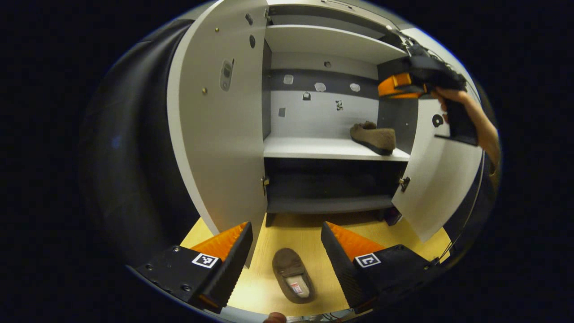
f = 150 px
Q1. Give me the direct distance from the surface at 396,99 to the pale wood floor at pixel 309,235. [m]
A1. About 0.642 metres

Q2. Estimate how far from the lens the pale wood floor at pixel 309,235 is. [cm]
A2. About 42.3 centimetres

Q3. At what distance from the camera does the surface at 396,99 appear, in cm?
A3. About 36.6 centimetres

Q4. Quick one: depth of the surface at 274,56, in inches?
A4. About 17.4 inches

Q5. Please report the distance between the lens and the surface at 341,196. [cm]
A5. About 45.4 centimetres

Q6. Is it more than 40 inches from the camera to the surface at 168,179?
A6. No

